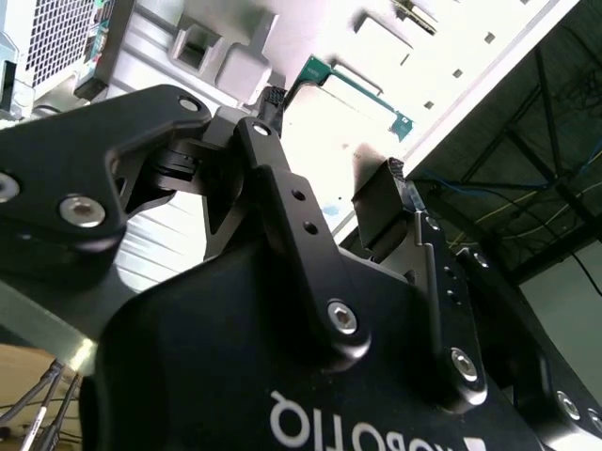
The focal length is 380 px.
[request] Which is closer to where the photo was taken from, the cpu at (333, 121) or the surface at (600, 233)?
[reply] The cpu at (333, 121) is the nearer one.
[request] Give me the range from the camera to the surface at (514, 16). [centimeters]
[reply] The surface at (514, 16) sits about 34.3 cm away.
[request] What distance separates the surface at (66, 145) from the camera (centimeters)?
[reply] It's 7.3 cm away.
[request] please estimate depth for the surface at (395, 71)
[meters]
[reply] 0.375 m or so.
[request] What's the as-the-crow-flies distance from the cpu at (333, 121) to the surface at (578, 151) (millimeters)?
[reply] Straight line: 1566 mm.
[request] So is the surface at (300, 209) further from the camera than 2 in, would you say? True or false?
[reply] True
